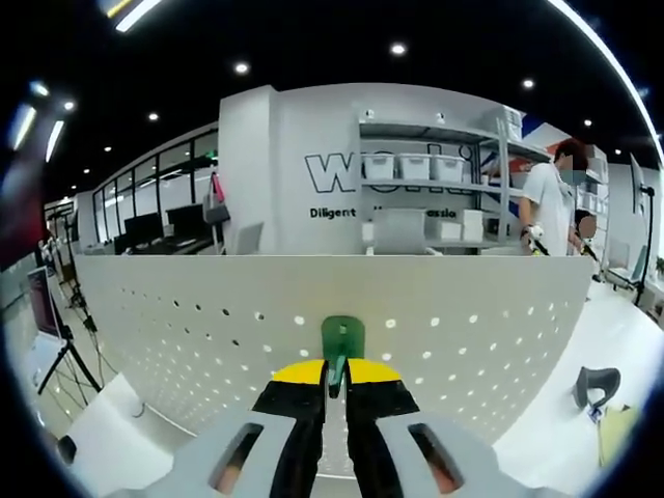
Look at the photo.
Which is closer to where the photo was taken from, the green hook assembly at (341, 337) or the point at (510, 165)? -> green hook assembly at (341, 337)
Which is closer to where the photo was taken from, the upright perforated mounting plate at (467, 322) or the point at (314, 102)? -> upright perforated mounting plate at (467, 322)
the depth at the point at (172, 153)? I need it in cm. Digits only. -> 289.6
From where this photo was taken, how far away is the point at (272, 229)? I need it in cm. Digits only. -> 235.0
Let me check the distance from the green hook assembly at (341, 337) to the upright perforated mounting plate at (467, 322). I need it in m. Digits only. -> 0.076
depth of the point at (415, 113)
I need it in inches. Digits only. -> 81.8
